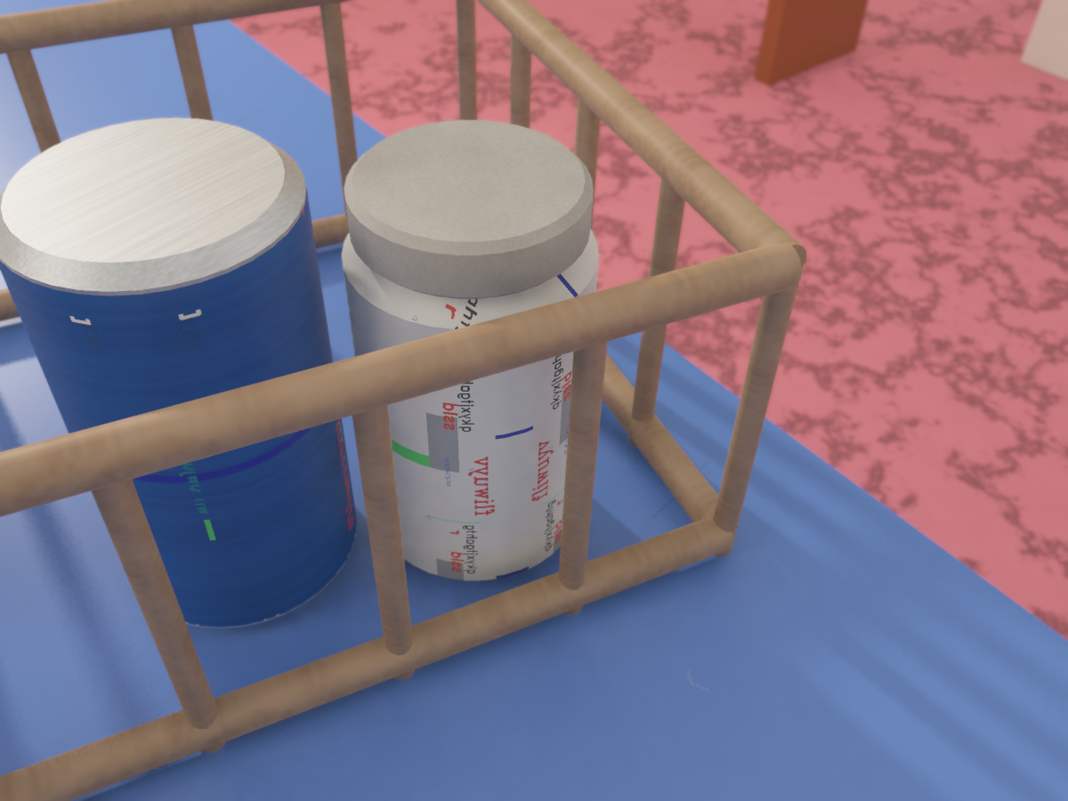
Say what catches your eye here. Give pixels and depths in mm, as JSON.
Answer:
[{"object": "jar", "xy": [457, 265], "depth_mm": 212}]

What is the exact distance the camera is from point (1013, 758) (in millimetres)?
254

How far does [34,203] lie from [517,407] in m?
0.113

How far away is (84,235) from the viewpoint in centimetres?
20.0

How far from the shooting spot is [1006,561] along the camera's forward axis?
4.230ft

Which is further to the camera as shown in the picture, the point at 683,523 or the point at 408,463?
the point at 683,523

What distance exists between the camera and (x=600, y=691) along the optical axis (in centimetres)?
26.5

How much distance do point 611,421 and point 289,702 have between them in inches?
5.62

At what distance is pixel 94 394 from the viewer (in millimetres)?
214

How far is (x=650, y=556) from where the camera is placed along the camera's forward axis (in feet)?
0.929

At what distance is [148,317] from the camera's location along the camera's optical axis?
199mm

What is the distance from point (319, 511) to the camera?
26.3 centimetres

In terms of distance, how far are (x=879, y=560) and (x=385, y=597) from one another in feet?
0.493

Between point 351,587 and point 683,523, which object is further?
point 683,523

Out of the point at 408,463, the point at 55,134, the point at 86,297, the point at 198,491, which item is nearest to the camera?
the point at 86,297

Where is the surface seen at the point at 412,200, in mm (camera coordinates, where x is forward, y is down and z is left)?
(221, -44, 27)

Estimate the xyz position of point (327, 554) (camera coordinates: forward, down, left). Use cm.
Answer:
(27.6, 4.2, 5.7)

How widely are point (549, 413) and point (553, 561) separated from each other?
0.065 m
